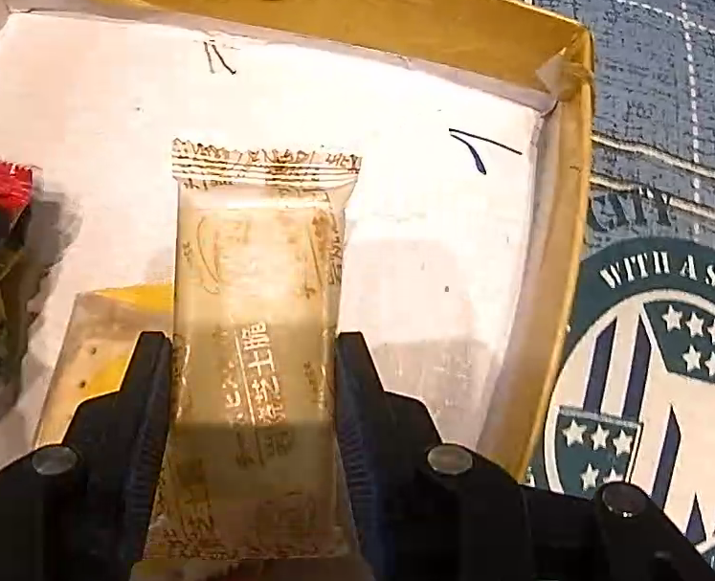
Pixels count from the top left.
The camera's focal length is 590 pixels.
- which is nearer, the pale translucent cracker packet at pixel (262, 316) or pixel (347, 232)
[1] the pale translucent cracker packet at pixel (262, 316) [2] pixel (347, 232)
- 1
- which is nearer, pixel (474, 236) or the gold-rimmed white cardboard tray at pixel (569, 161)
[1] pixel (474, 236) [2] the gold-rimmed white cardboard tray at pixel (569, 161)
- 2
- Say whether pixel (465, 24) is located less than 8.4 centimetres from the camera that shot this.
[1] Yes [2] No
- 2
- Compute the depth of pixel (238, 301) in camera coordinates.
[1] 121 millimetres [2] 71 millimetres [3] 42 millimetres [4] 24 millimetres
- 1
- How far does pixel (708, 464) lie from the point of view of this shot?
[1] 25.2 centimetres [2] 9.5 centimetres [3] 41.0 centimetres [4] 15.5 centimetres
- 4
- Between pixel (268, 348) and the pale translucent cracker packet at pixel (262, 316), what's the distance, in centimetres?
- 0.7 centimetres
